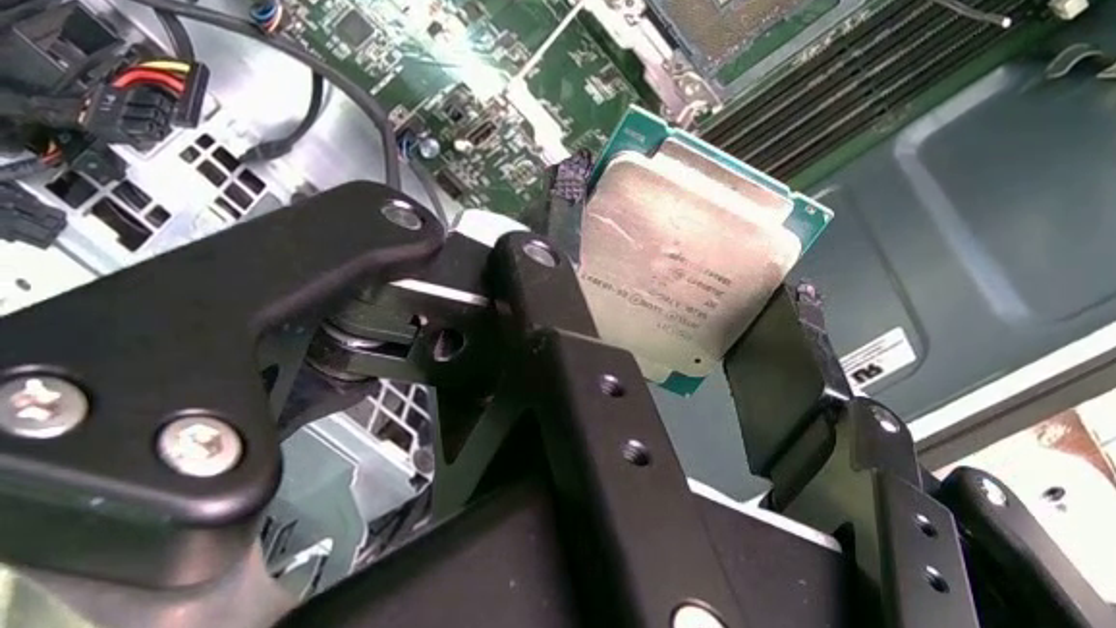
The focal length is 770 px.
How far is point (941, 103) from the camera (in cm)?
29.9
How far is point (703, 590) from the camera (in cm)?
6.8
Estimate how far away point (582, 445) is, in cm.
7.9
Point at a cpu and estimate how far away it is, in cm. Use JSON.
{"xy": [696, 234], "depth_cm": 14.4}
